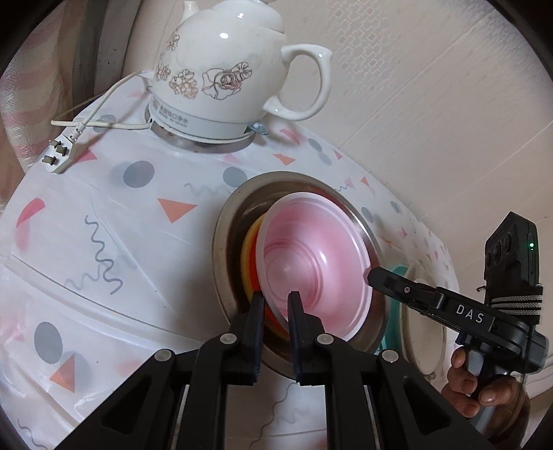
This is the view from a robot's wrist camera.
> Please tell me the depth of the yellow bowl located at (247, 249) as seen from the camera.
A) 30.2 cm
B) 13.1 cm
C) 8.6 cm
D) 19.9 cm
B)
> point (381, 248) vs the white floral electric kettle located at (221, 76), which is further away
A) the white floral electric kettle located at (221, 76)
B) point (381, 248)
B)
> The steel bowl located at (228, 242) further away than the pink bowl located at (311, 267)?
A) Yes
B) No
B)
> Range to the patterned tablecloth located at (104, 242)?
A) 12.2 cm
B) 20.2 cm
A)
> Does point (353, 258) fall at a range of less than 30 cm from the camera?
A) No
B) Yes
B)
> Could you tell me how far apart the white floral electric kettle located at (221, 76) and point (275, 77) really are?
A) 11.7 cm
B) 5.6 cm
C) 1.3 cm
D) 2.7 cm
B)
